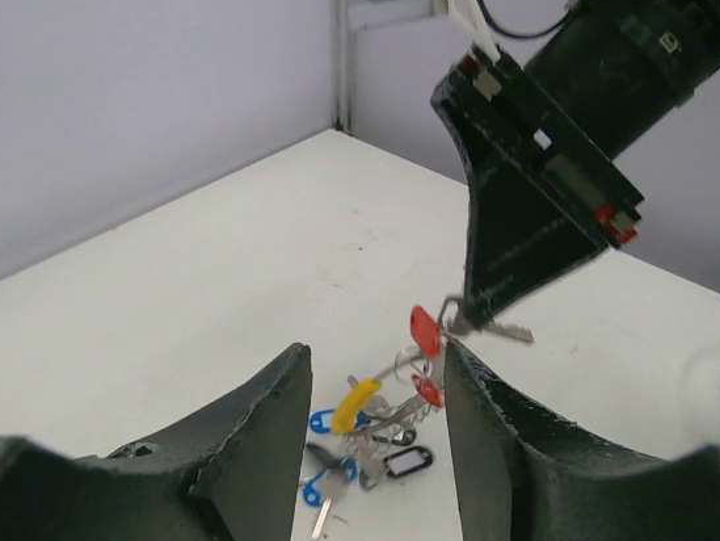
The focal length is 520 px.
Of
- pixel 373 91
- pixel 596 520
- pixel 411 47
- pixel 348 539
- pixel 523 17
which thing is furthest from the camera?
pixel 373 91

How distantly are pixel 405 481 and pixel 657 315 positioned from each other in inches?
13.82

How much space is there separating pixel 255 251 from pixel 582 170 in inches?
18.97

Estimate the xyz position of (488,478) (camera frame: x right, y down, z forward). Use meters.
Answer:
(0.022, 0.035, 0.085)

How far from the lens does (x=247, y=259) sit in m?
0.619

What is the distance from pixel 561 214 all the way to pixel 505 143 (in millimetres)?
43

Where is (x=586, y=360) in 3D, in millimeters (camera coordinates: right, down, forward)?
(230, 91, 507)

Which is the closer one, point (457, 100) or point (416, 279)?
point (457, 100)

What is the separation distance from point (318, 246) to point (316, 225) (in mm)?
45

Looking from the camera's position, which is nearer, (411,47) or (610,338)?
(610,338)

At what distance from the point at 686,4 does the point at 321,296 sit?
442 millimetres

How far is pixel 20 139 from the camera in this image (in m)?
0.562

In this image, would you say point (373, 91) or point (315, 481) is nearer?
point (315, 481)

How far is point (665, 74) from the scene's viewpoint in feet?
0.617

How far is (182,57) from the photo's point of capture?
26.14 inches

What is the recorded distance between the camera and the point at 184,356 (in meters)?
0.505

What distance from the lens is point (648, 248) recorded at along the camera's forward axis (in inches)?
26.84

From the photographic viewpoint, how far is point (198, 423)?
0.283ft

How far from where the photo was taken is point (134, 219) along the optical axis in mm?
673

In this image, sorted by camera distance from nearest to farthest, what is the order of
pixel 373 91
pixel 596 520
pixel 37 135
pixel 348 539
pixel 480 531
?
pixel 596 520
pixel 480 531
pixel 348 539
pixel 37 135
pixel 373 91

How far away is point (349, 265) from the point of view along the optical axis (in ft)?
2.009

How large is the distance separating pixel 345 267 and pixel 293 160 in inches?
10.44

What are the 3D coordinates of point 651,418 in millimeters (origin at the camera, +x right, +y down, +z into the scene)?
(268, 136, 455)
